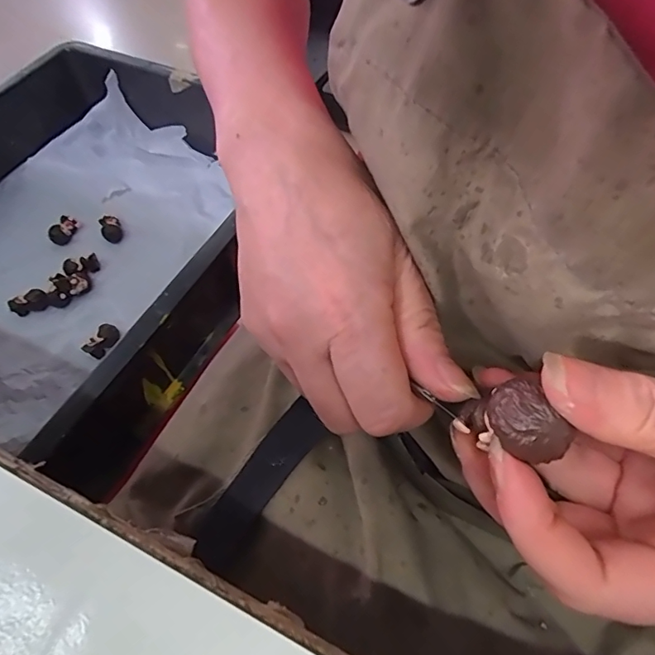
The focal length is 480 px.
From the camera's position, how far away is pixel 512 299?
6.34 inches

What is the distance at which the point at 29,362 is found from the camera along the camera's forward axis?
516mm

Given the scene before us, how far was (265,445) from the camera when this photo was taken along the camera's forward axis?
0.251 metres

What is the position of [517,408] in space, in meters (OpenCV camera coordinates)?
(0.054, 0.023, 0.137)

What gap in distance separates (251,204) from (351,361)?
7.7cm

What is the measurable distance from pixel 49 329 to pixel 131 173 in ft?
0.799

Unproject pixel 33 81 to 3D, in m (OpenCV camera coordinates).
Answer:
(-0.377, -0.315, 0.614)

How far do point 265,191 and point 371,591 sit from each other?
174 mm

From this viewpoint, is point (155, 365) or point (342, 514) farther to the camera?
point (155, 365)

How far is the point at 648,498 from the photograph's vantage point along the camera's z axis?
16.2 centimetres

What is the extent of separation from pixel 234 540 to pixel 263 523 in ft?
0.051

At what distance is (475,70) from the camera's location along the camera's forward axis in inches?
5.26

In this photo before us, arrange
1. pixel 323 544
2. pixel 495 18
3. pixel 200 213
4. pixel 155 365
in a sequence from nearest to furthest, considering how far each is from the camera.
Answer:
pixel 495 18
pixel 323 544
pixel 155 365
pixel 200 213

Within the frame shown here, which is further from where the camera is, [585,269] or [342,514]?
[342,514]

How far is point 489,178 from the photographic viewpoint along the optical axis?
15.7cm

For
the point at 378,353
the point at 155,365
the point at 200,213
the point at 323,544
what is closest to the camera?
the point at 378,353

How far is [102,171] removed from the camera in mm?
646

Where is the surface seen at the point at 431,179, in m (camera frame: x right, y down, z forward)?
(0.034, -0.048, 0.155)

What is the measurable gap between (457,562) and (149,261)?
0.507m

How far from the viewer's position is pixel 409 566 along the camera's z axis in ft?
0.698

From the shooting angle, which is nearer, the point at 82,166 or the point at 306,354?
the point at 306,354

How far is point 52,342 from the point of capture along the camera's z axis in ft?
1.747

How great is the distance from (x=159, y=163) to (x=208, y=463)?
0.514 meters
